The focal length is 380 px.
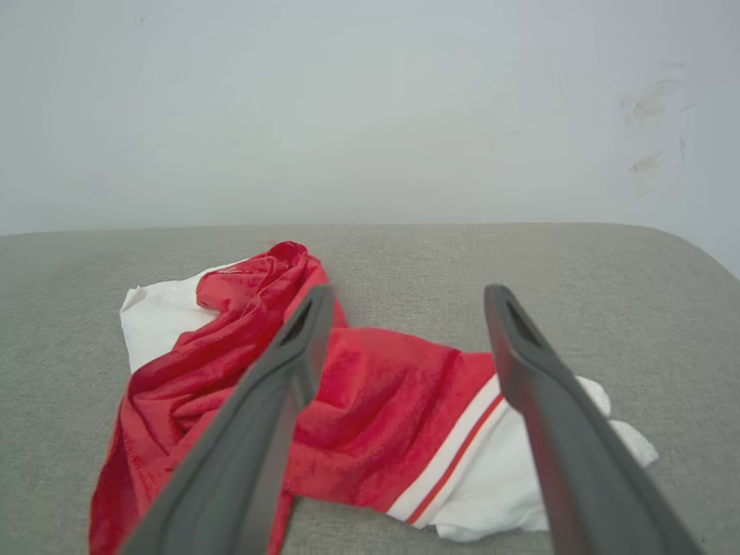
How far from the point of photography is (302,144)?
0.625 m

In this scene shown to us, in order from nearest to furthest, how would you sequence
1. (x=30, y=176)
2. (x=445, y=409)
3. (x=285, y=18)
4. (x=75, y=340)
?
(x=445, y=409), (x=75, y=340), (x=285, y=18), (x=30, y=176)

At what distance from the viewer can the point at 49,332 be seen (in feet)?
1.140

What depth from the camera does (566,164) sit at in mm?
578

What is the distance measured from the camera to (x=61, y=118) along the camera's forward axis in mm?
658

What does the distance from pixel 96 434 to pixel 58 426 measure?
0.106 feet

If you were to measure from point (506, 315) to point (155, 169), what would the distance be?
752mm

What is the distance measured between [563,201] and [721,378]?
42.7cm

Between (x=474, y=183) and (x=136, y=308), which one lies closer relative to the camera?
(x=136, y=308)

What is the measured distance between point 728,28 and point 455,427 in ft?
2.162

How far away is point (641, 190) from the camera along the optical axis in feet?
1.908

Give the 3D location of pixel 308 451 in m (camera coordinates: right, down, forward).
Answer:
(-0.030, 0.085, 0.188)

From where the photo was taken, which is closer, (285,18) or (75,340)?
(75,340)

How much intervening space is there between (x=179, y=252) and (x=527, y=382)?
1.518 feet

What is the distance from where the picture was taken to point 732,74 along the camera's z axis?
1.546ft

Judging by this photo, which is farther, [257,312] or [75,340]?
[75,340]

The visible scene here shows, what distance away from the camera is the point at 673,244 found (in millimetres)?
410

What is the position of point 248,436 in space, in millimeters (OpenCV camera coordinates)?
(-21, 28, 67)

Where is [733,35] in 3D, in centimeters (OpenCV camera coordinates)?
(50.1, -33.6, 44.7)

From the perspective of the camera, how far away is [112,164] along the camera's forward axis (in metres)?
0.694

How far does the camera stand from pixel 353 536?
19.5 cm

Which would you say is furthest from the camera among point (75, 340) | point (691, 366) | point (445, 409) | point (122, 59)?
point (122, 59)

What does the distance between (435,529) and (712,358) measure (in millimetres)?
247
